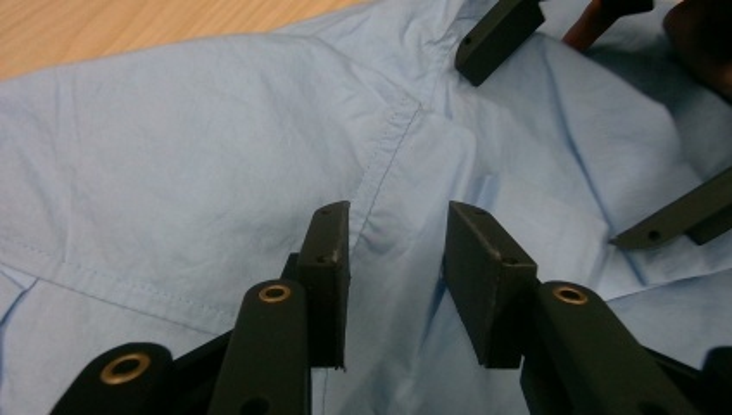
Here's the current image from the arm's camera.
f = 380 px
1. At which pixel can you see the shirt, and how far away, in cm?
<214, 147>, 10 centimetres
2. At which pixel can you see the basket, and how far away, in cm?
This photo doesn't show any basket.
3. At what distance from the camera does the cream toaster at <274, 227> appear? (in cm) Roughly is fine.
This image doesn't seem to have a cream toaster in it.
